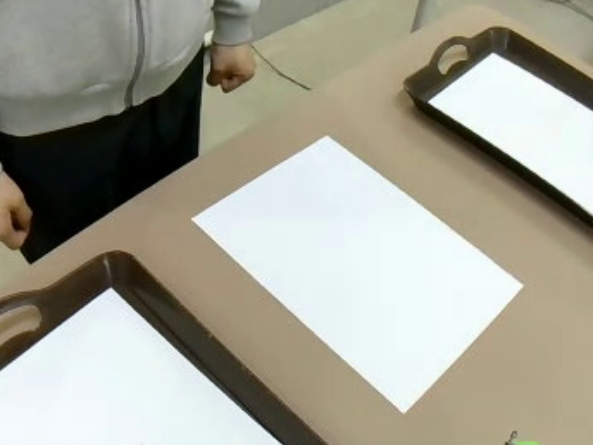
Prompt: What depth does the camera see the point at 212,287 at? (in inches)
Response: 23.6 in

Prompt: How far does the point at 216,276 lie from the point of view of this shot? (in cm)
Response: 60.8 cm

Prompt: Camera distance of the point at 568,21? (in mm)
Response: 2919 mm

